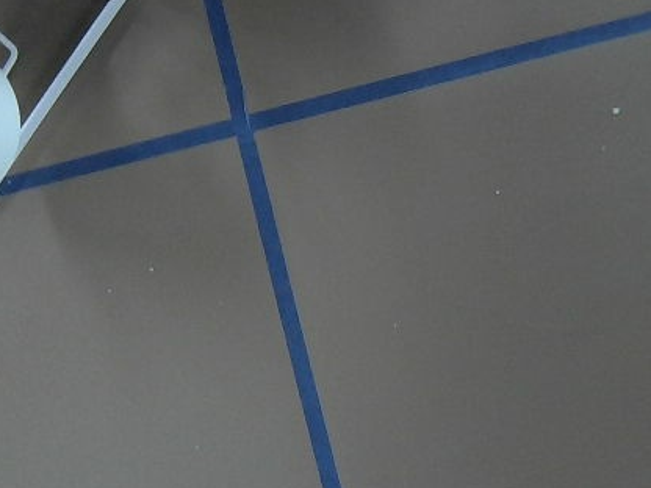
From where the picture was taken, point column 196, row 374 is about 0.40 m away.
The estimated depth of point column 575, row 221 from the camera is 0.40 m.
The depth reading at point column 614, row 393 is 0.41 m.
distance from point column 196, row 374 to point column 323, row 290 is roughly 0.08 m
